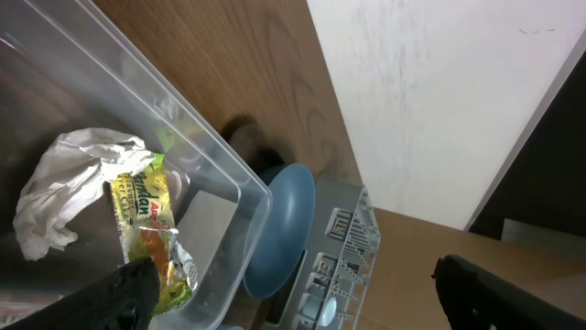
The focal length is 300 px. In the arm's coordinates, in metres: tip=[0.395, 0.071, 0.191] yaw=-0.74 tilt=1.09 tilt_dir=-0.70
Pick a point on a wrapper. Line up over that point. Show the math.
Wrapper: at (141, 198)
Where the gripper would land: (1, 155)
Error right in the image ~ 0.062 m
Error up in the image ~ -0.053 m
Image right, in the arm's axes = (cos(yaw), sin(yaw)) = (cos(-0.74), sin(-0.74)) = (0.738, -0.674)
Image up, in the arm's axes = (-sin(yaw), cos(yaw)) = (0.674, 0.738)
Move = error right * image right + error up * image up = 0.062 * (0.738, -0.674) + (-0.053) * (0.674, 0.738) = (0.010, -0.081) m
Goal = tip + move = (0.395, 0.071) + (0.010, -0.081) = (0.405, -0.010) m
Length of the move = sqrt(0.010**2 + (-0.081)**2) = 0.082 m
Lined up before moving (within 0.02 m)? 0.082 >= 0.02, so no
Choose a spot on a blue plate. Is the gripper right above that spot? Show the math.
Blue plate: at (289, 180)
Where the gripper would land: (1, 155)
Error right in the image ~ 0.310 m
Error up in the image ~ -0.146 m
Image right, in the arm's axes = (cos(yaw), sin(yaw)) = (cos(-0.74), sin(-0.74)) = (0.738, -0.674)
Image up, in the arm's axes = (-sin(yaw), cos(yaw)) = (0.674, 0.738)
Move = error right * image right + error up * image up = 0.310 * (0.738, -0.674) + (-0.146) * (0.674, 0.738) = (0.130, -0.317) m
Goal = tip + move = (0.395, 0.071) + (0.130, -0.317) = (0.525, -0.246) m
Length of the move = sqrt(0.130**2 + (-0.317)**2) = 0.343 m
Lined up (within 0.02 m)? 0.343 >= 0.02, so no
